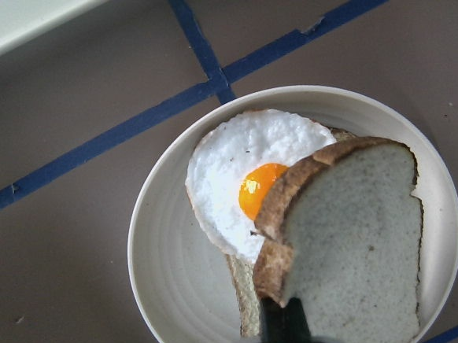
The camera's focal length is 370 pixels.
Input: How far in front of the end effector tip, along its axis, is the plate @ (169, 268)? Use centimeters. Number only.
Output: 7.1
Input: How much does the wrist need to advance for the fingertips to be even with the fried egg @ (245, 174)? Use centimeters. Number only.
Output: 4.6
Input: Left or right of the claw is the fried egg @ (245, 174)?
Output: left
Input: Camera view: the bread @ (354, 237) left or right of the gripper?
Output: right
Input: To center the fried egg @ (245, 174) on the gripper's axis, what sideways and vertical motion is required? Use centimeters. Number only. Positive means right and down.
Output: -1.6, -6.1
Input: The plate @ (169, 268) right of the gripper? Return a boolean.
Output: False
